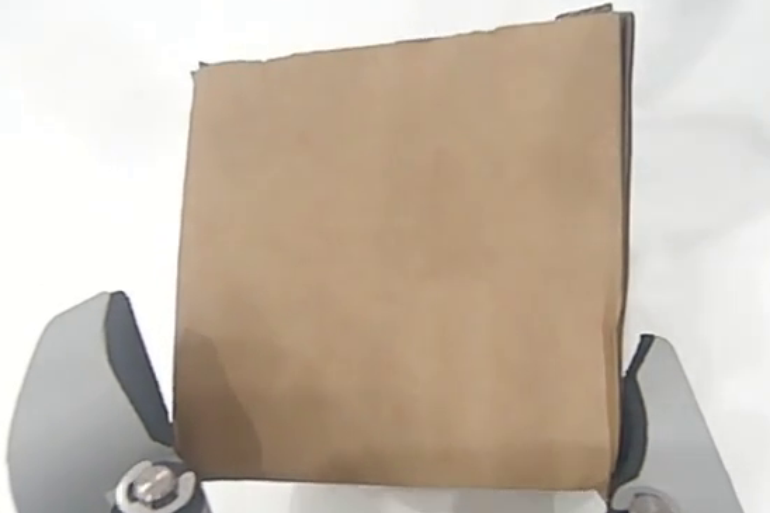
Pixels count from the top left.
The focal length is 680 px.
<question>Edge to edge, how wide is the brown corrugated-cardboard carton at (408, 225), in millimetres? Roughly is fine.</question>
<answer>78 millimetres</answer>
